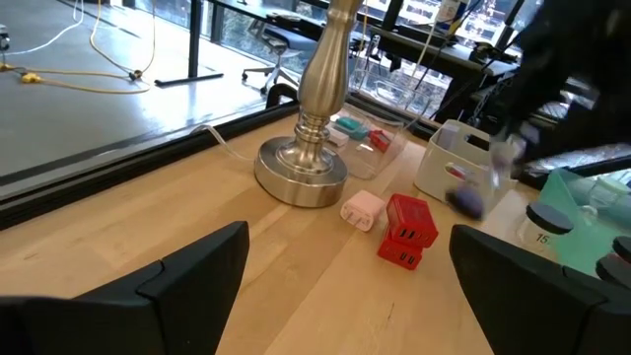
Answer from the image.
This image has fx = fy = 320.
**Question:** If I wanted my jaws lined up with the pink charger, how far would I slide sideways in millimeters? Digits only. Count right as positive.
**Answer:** 43

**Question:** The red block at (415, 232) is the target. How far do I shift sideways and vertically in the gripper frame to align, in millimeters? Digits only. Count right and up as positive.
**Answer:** (93, -113)

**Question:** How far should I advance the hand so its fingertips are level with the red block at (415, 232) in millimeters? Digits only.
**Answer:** 207

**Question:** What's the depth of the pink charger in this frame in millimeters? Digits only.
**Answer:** 395

